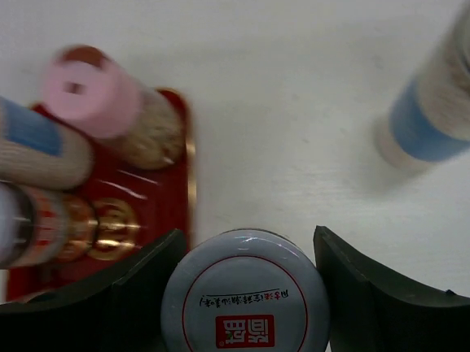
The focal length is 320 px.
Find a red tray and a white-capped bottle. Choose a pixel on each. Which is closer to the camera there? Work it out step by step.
Red tray: pixel (164, 203), depth: about 28.2 cm
White-capped bottle: pixel (243, 308), depth: about 10.1 cm
Compare the depths: 10.1 < 28.2
Answer: white-capped bottle
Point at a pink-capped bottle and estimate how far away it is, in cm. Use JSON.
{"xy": [80, 89], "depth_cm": 18.2}
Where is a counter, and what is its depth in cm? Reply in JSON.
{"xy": [283, 118], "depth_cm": 28.1}
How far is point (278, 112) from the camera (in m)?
0.282
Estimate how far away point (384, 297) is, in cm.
6.9
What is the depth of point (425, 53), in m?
0.274
